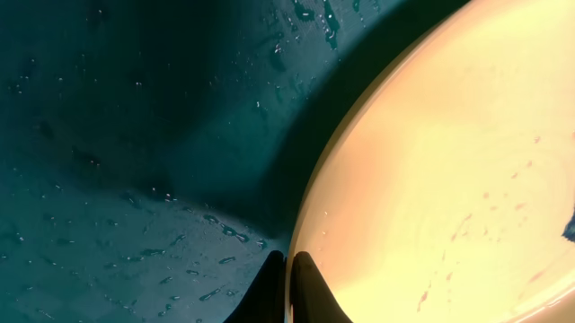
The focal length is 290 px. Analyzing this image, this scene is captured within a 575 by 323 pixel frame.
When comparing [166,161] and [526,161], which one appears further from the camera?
[526,161]

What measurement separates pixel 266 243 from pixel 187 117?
0.05m

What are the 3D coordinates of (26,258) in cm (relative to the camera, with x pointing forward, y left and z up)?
(9.1, 8.3, -3.0)

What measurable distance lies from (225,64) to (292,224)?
58 mm

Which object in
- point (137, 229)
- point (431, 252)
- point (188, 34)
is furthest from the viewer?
point (431, 252)

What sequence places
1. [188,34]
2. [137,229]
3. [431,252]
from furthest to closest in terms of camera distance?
[431,252] > [137,229] > [188,34]

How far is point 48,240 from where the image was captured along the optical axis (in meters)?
0.09

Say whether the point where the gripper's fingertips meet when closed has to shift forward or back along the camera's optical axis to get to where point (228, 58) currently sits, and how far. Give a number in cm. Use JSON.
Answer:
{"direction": "back", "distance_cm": 2.0}

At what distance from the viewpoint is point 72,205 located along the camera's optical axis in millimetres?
86

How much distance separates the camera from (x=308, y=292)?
0.07 metres

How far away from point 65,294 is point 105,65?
0.270ft

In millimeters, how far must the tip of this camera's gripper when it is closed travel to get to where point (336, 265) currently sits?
24

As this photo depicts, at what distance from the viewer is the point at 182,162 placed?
0.282 feet

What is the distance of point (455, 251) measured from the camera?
0.12 meters

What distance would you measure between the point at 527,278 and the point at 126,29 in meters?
0.19

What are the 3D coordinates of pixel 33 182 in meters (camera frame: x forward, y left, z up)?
(0.081, 0.071, -0.006)

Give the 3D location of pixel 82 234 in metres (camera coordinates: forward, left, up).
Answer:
(0.091, 0.065, -0.023)

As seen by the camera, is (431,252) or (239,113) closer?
(239,113)

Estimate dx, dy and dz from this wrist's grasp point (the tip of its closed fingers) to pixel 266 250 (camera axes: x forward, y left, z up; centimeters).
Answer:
(1.1, 0.7, 0.1)

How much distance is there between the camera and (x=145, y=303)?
108mm

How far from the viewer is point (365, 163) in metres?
0.10

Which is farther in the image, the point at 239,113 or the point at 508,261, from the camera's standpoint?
the point at 508,261

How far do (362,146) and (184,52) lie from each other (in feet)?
0.19

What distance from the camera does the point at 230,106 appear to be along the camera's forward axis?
0.266ft

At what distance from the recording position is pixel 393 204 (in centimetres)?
10.5

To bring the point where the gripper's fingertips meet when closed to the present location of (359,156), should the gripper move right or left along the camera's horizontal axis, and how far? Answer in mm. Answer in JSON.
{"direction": "right", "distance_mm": 24}

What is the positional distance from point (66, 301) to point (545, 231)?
0.646 ft
